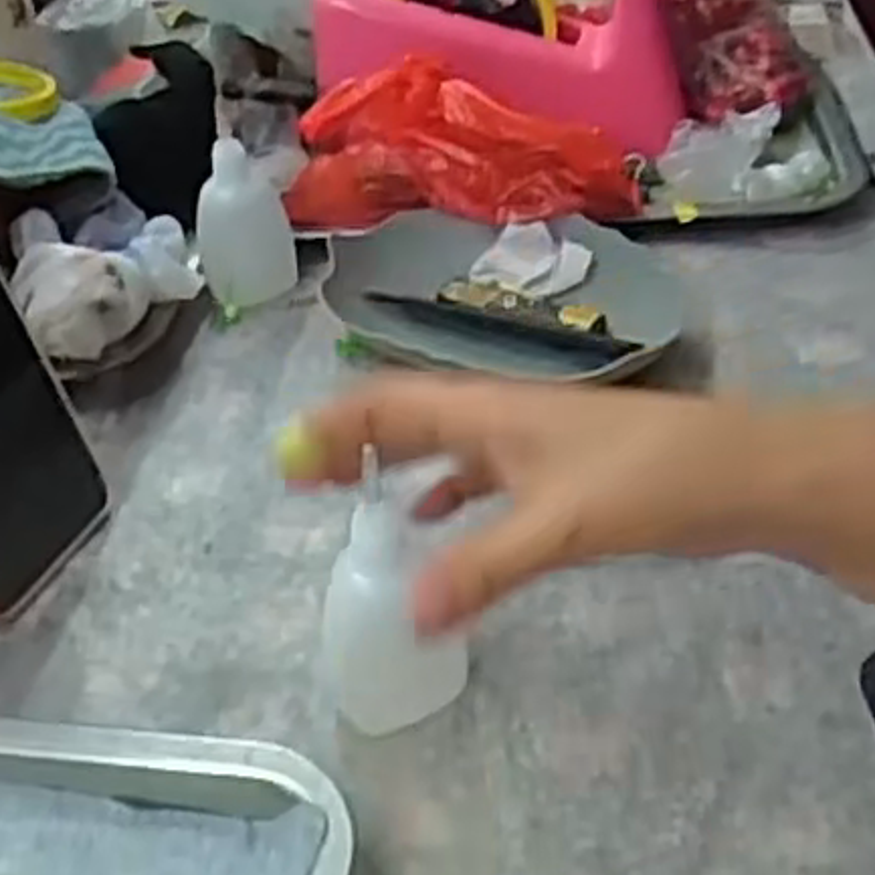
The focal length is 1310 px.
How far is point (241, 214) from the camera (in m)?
0.608
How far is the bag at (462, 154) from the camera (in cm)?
63.0
